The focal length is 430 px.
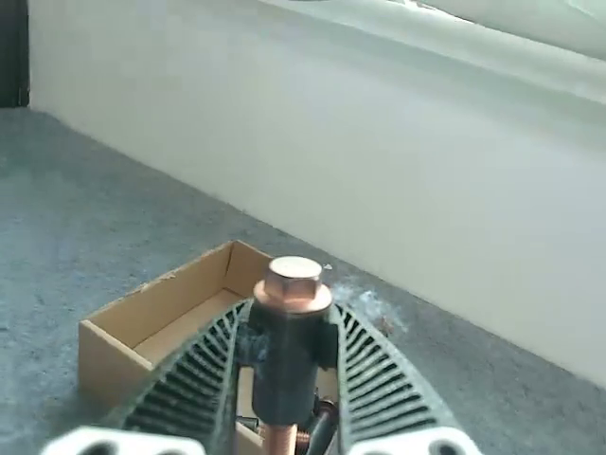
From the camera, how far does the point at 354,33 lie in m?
0.421

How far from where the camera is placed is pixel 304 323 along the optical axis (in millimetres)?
106

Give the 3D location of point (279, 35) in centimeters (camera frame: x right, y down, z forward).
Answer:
(-3.6, -20.4, 45.6)

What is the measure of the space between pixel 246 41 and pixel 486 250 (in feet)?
1.115

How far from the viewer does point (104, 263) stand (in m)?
0.376

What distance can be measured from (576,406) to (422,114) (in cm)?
30.1

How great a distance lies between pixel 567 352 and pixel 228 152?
0.429 meters

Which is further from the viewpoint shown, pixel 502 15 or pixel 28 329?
pixel 502 15

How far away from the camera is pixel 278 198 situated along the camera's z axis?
0.515 metres

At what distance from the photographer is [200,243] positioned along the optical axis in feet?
1.476

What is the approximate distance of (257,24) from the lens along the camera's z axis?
46.3 centimetres

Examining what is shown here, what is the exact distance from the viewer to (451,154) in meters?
0.416

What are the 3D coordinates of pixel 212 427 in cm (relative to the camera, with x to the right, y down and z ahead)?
(-1.9, 3.7, 7.9)

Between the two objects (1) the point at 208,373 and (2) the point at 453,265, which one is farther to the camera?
(2) the point at 453,265

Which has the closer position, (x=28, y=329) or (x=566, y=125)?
(x=28, y=329)

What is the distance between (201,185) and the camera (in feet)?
1.840

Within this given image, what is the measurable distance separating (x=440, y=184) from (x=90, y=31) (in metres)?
0.495

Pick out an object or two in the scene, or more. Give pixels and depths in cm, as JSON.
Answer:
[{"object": "upright sleeved bolt", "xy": [284, 352], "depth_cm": 10.9}]
